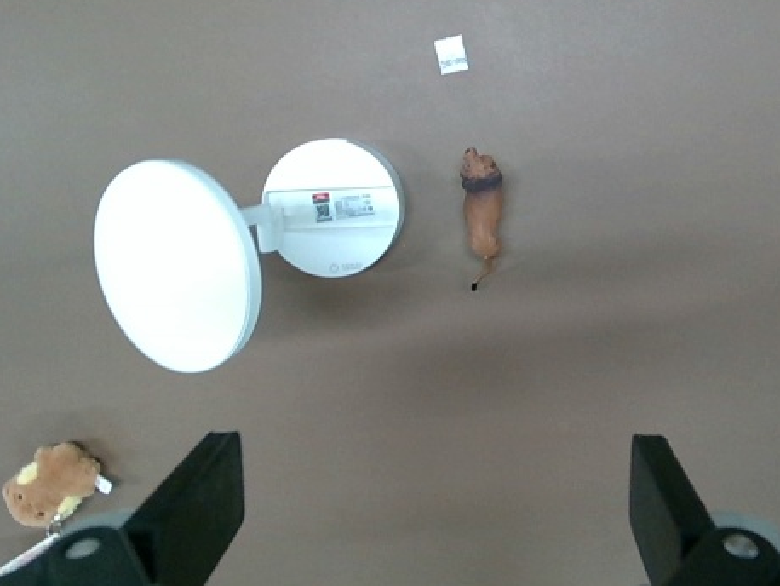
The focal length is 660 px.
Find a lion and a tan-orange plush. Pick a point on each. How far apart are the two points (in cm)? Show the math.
Lion: pixel (484, 217), depth ≈ 53.7 cm
Tan-orange plush: pixel (53, 481), depth ≈ 60.3 cm
Difference in the image plane ≈ 46.6 cm
Depth difference = 60.3 − 53.7 = 6.6 cm
Total distance = √(difference in the image plane² + depth difference²) = √(46.6² + 6.6²) = 47.1 cm
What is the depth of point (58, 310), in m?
0.610
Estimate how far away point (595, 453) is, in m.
0.605
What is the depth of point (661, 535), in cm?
12.1
